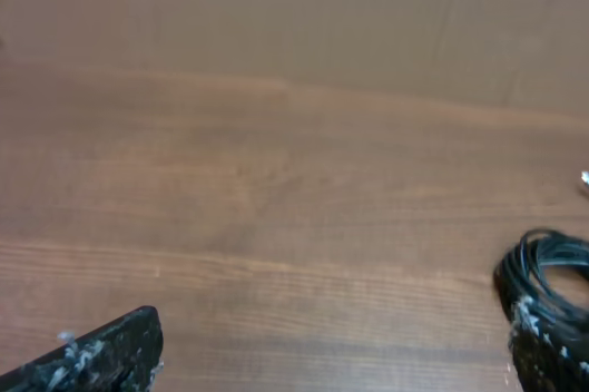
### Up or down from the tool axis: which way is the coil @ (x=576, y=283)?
down

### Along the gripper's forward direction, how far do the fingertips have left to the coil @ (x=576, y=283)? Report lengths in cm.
19.1

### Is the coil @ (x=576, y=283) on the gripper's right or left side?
right

